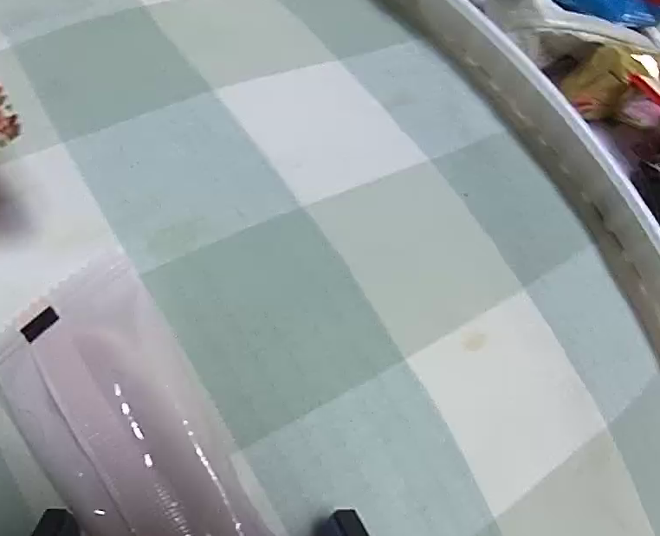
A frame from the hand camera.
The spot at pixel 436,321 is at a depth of 140 mm.
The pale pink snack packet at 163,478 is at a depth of 104 mm.
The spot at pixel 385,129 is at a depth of 167 mm.
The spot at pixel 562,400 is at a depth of 147 mm.
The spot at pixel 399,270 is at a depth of 144 mm.
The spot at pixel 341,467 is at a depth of 119 mm.
